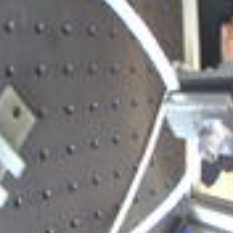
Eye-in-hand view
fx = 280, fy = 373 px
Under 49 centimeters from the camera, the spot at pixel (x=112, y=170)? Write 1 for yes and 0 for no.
1
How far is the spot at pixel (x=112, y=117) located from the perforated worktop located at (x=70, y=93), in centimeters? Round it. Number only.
5
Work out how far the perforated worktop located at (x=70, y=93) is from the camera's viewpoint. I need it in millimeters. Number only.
229
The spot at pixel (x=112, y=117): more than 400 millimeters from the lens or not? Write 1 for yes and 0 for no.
0
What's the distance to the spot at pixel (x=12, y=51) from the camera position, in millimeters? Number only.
195
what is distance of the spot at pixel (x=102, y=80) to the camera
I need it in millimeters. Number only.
250
